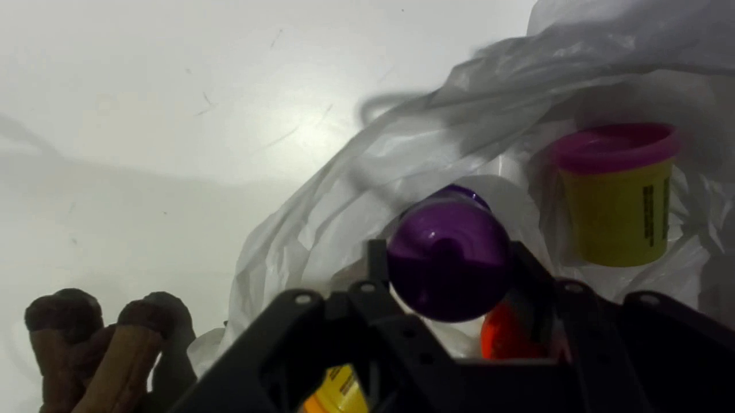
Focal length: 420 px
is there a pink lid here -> yes
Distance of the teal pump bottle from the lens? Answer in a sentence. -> I can't tell, because I don't see any teal pump bottle.
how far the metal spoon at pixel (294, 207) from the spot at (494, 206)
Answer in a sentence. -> I can't find the metal spoon in this picture.
